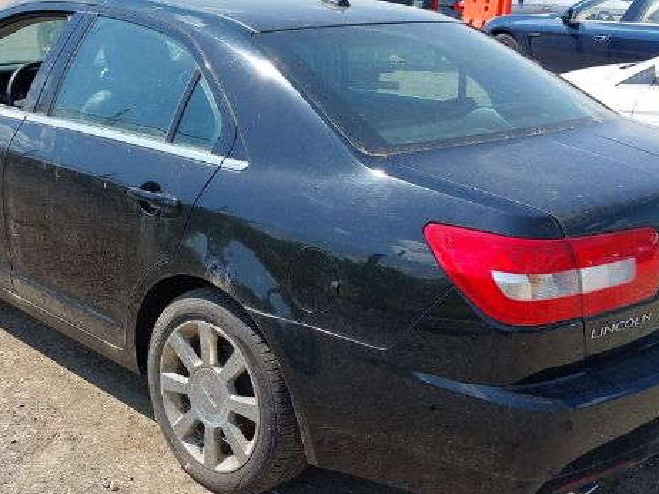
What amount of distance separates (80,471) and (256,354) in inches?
36.1

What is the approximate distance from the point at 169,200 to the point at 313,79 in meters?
0.62

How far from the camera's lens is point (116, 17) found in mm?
3624

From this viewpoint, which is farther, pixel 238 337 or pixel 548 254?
pixel 238 337

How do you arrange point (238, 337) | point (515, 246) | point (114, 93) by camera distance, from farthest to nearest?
point (114, 93)
point (238, 337)
point (515, 246)

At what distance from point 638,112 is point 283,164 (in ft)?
14.4

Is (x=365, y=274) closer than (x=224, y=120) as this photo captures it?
Yes

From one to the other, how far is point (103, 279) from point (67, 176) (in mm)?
419

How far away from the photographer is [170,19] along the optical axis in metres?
3.43

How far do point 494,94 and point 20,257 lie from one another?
201 cm

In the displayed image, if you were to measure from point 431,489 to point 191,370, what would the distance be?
36.5 inches

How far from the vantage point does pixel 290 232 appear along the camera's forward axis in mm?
2768

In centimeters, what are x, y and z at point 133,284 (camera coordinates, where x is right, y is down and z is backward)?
(-70, 14, -329)

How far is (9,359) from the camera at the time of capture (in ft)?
13.6

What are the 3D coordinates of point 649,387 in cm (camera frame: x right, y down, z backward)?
(89, 40, -268)

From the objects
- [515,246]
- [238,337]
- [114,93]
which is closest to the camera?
[515,246]

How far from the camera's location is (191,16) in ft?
11.2

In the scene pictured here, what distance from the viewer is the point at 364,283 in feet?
8.56

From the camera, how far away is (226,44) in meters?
3.20

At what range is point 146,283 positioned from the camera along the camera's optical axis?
323 cm

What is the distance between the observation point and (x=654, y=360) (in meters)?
2.78

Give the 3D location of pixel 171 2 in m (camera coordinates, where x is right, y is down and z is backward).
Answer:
(-0.61, -0.95, -3.58)
